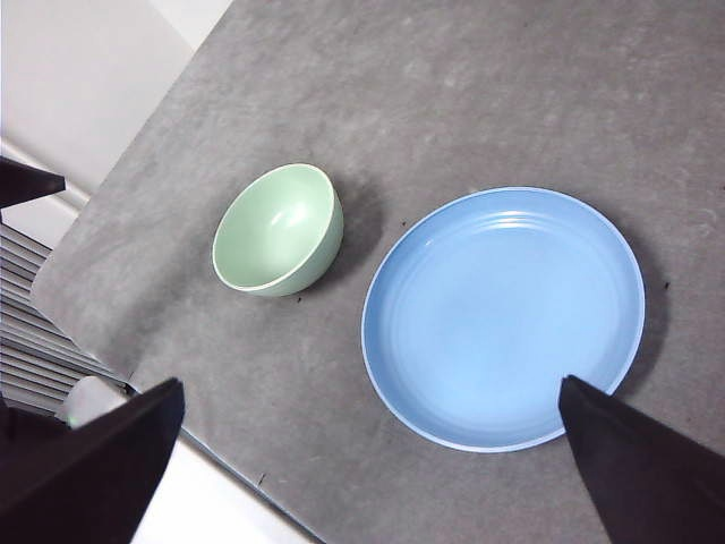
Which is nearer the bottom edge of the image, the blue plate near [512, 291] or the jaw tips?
The jaw tips are nearer the bottom of the image than the blue plate near [512, 291].

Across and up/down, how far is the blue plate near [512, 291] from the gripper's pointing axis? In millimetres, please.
You'd move 104 millimetres right and 79 millimetres down.

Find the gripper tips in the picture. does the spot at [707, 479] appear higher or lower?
In the picture, the spot at [707, 479] appears lower than the gripper tips.

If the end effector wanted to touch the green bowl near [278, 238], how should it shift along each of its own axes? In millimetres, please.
It's 98 millimetres left, 90 millimetres down and 408 millimetres forward.

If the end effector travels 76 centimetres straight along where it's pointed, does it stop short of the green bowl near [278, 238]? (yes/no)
no

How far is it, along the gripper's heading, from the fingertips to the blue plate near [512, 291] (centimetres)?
That'd be 24.2 centimetres.

